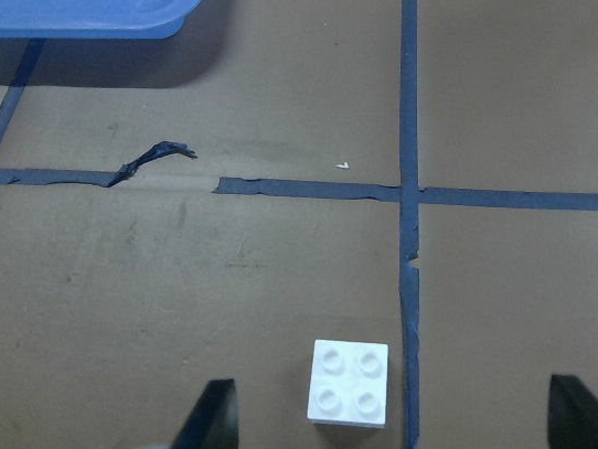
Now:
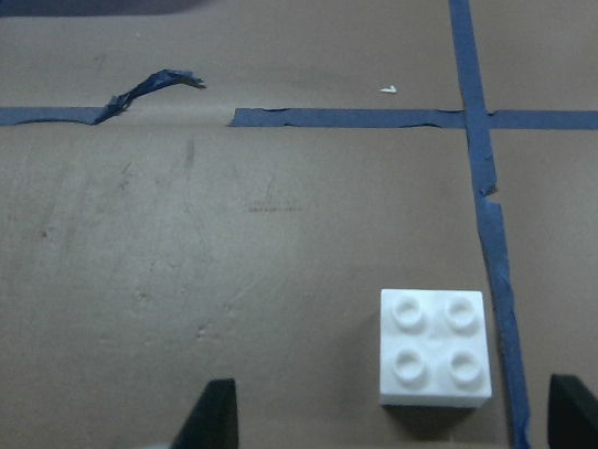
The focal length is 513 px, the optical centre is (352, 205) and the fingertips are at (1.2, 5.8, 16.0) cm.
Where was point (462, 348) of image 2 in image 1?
[368, 387]
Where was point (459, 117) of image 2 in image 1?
[396, 192]
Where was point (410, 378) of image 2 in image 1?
[329, 408]
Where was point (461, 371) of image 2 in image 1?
[365, 404]
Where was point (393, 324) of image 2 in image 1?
[320, 367]
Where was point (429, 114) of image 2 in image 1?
[372, 188]
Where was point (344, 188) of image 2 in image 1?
[300, 249]
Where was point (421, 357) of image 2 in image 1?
[337, 393]
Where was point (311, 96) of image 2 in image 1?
[280, 169]
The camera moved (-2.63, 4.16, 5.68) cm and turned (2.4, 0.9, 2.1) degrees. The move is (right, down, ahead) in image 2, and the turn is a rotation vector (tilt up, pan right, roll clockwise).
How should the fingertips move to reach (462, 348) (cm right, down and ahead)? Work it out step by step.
In image 1: (368, 387)
Lens distortion: small
Corrected for the turn = (368, 387) rotated by (-2.4, -0.9, -2.1) degrees = (367, 411)
Parallax in x = 367 - 462 = -95 px
Pixels from centre = 367 - 352 = 15 px
Depth = (focal length × move right - pixels from centre × move ahead) / parallax = (513 × (-2.63) - 15 × 5.68) / (-95) = (-1349.19 - 85.2) / (-95) = -1434.39 / (-95) = 15.1 cm
Right of the camera = (x - centre x) × depth / focal length = (462 - 352) × 15.1 / 513 = 3.2 cm
Down from the camera = (y - centre y) × depth / focal length = (348 - 205) × 15.1 / 513 = 4.2 cm
Offset = (right, down, depth) - fingertips = (3.2, 4.2, 15.1) - (1.2, 5.8, 16.0) = (2.0, -1.6, -0.9) cm
Between the fingers? maybe
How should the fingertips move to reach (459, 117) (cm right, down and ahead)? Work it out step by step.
In image 1: (396, 192)
Lens distortion: small
Corrected for the turn = (396, 192) rotated by (-2.4, -0.9, -2.1) degrees = (388, 212)
Parallax in y = 212 - 117 = 95 px
Pixels from centre = 212 - 205 = 7 px
Depth = (focal length × move down - pixels from centre × move ahead) / parallax = (513 × 4.16 - 7 × 5.68) / 95 = (2134.08 - 39.76) / 95 = 2094.32 / 95 = 22.0 cm
Right of the camera = (x - centre x) × depth / focal length = (459 - 352) × 22.0 / 513 = 4.6 cm
Down from the camera = (y - centre y) × depth / focal length = (117 - 205) × 22.0 / 513 = -3.8 cm
Offset = (right, down, depth) - fingertips = (4.6, -3.8, 22.0) - (1.2, 5.8, 16.0) = (3.4, -9.6, 6.0) cm
Between the fingers? no
